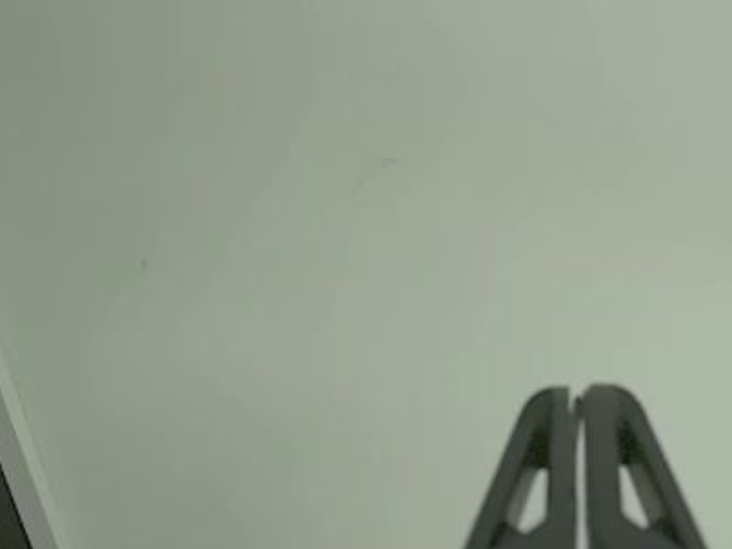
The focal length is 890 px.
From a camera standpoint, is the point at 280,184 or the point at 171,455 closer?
the point at 280,184

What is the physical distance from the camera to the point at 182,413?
2.433 feet

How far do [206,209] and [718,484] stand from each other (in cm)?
44.6

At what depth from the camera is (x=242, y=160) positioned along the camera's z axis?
640 millimetres

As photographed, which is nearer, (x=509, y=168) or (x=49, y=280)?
(x=509, y=168)

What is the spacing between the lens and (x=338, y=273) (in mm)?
661

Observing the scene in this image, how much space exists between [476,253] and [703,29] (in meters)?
0.21

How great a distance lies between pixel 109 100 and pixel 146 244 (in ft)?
0.34

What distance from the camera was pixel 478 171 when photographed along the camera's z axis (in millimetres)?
607

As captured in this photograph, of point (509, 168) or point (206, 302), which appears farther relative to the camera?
point (206, 302)

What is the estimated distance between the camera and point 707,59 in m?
0.54

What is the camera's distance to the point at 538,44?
1.849 ft

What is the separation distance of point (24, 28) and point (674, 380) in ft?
1.66

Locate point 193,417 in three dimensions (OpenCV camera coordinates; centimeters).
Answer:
(-13.3, 11.4, 74.1)

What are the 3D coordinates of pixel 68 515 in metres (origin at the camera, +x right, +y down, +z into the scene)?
(-0.252, 0.209, 0.814)

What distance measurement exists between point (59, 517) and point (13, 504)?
0.121 ft

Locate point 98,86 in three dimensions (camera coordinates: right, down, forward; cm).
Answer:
(-17.0, -12.3, 63.9)

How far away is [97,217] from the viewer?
68.2 centimetres

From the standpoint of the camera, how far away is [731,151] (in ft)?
1.85

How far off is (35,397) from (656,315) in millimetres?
494

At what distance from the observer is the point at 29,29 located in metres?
0.63
